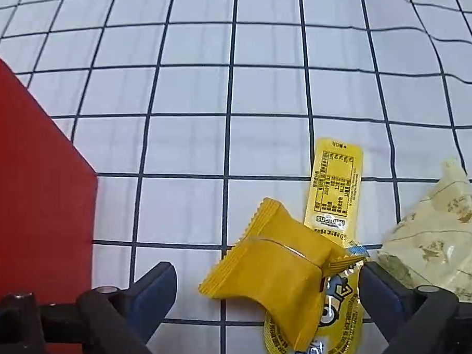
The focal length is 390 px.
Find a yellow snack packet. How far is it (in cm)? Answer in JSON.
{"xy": [338, 164], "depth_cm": 20.1}
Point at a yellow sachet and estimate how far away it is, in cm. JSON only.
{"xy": [279, 264], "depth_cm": 15.8}
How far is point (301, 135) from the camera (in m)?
0.219
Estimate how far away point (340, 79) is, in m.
0.235
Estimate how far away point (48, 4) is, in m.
0.254
